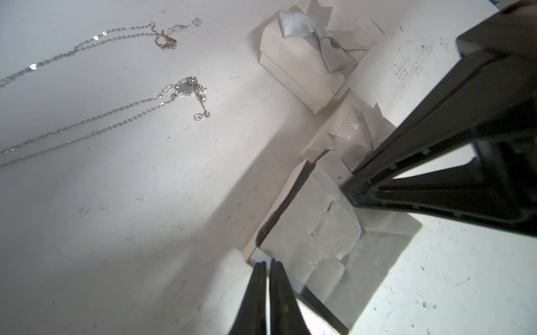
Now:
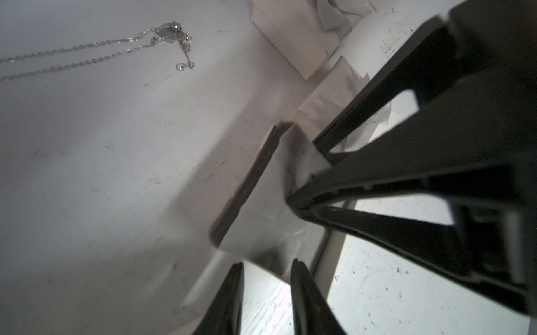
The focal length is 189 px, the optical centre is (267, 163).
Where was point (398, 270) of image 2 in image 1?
[424, 305]
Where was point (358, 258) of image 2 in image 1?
[379, 293]
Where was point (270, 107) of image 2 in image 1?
[282, 145]
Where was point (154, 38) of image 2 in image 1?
[174, 94]
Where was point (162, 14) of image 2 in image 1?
[180, 70]
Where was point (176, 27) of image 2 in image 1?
[193, 81]
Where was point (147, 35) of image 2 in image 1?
[168, 92]
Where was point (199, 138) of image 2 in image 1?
[217, 182]
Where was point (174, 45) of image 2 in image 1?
[192, 97]
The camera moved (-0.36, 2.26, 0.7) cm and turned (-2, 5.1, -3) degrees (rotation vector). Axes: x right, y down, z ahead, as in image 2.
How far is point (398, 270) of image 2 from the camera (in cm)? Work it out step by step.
In image 1: (424, 305)
Lens distortion: small, but non-square pixels can throw off triangulation
Depth by eye: about 15.8 cm
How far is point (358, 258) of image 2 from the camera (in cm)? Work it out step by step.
In image 1: (379, 293)
Lens distortion: small, but non-square pixels can throw off triangulation
Depth by eye: about 14.9 cm
